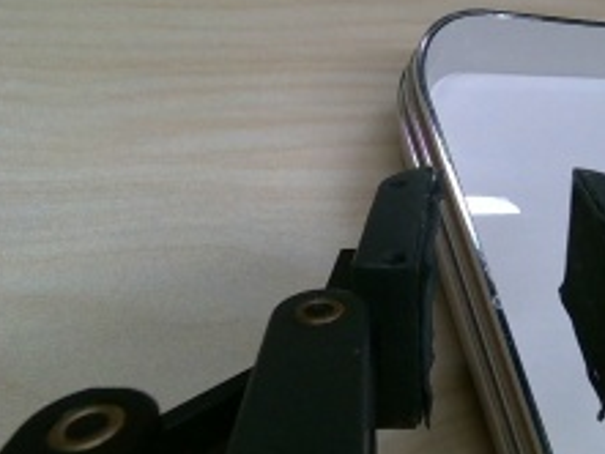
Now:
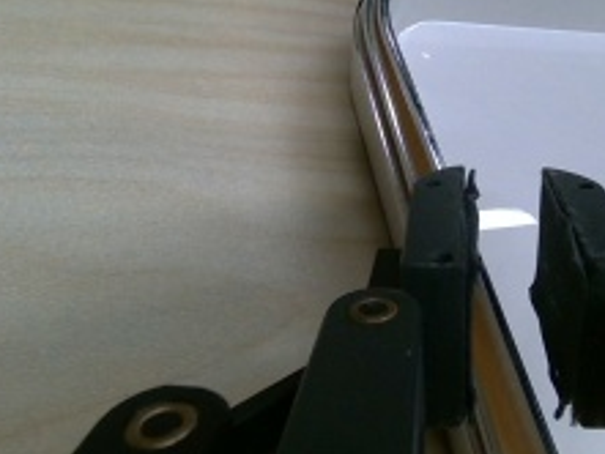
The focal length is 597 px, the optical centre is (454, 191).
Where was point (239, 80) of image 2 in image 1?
[302, 151]
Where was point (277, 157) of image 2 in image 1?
[336, 217]
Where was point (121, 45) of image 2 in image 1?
[203, 130]
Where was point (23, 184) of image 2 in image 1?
[128, 255]
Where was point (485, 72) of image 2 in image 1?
[527, 122]
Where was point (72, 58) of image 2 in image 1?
[164, 146]
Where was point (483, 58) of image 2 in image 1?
[524, 110]
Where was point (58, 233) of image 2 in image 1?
[156, 295]
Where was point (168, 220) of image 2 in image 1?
[244, 278]
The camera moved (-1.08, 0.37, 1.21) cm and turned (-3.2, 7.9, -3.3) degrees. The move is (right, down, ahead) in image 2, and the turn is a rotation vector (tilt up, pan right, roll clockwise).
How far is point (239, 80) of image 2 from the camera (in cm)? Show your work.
In image 1: (302, 151)
Lens distortion: small
Without the rotation = (302, 151) rotated by (3.2, -7.9, 3.3) degrees = (213, 103)
Shift in x = 213 − 239 = -26 px
Pixels from centre = 213 − 454 = -241 px
Depth = (focal length × move right − pixels from centre × move ahead) ÷ shift = (597 × (-1.08) − (-241) × 1.21) ÷ (-26) = (-644.76 − (-291.61)) ÷ (-26) = -353.15 ÷ (-26) = 13.6 cm
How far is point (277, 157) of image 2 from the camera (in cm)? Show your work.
In image 1: (336, 217)
Lens distortion: small
Without the rotation = (336, 217) rotated by (3.2, -7.9, 3.3) degrees = (247, 174)
Shift in x = 247 − 277 = -30 px
Pixels from centre = 247 − 454 = -207 px
Depth = (focal length × move right − pixels from centre × move ahead) ÷ shift = (597 × (-1.08) − (-207) × 1.21) ÷ (-30) = (-644.76 − (-250.47)) ÷ (-30) = -394.29 ÷ (-30) = 13.1 cm
